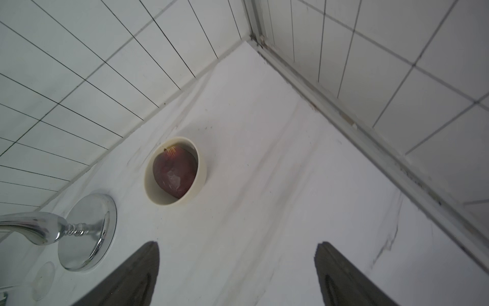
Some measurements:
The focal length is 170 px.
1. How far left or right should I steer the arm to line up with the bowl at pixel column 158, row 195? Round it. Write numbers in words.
left by fourteen centimetres
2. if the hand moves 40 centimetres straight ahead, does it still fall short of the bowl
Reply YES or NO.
NO
